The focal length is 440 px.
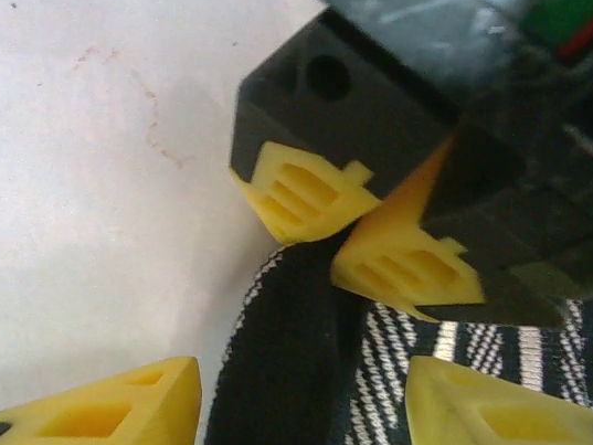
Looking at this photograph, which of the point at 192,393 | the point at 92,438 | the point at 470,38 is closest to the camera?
the point at 470,38

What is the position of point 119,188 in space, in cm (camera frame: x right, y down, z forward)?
(-4.4, -0.9, 10.8)

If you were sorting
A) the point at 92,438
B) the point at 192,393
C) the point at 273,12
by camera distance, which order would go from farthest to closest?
1. the point at 273,12
2. the point at 192,393
3. the point at 92,438

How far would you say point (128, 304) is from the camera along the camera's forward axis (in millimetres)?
105

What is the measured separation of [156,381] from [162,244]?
4.0cm

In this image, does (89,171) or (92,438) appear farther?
(89,171)

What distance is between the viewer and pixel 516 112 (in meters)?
0.04

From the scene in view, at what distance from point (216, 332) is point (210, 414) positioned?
0.79 inches

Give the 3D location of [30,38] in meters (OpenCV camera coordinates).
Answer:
(-0.064, -0.044, 0.104)

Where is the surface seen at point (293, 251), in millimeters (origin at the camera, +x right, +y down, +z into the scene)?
(-1, 7, 108)

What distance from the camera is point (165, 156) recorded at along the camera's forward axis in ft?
0.38

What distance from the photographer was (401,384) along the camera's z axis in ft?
0.41

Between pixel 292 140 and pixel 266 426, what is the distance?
67 mm

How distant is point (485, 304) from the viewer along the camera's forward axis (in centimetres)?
7.2

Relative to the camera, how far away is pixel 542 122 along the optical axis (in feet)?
0.13

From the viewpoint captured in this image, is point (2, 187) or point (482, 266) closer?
point (482, 266)

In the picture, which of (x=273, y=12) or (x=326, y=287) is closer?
(x=326, y=287)

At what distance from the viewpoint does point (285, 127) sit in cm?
6.3

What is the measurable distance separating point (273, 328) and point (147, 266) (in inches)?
1.39

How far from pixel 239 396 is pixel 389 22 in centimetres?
8.5

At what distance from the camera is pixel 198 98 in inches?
4.75

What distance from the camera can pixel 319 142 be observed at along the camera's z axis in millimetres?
62

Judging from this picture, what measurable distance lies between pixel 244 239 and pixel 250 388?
0.04 meters
